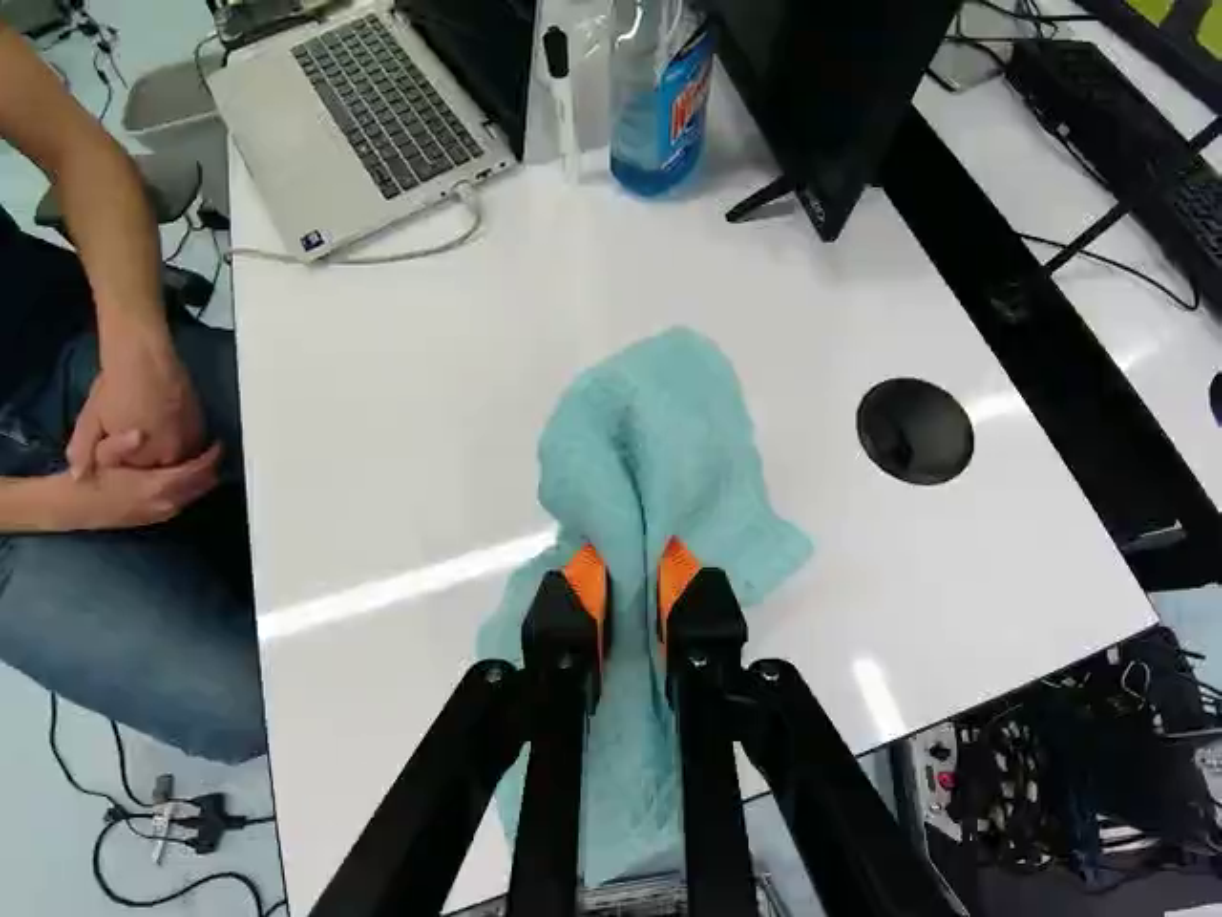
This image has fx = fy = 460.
how wide would u say the round black disc is
A: 90 millimeters
B: 54 millimeters
A
Say the depth of the monitor.
A: 183 millimeters
B: 316 millimeters
B
Figure out whether the towel or the round black disc is nearer the camera.
A: the towel
B: the round black disc
A
Could you estimate how far the marker is from the camera?
A: 128 millimeters
B: 215 millimeters
C: 362 millimeters
D: 76 millimeters
C
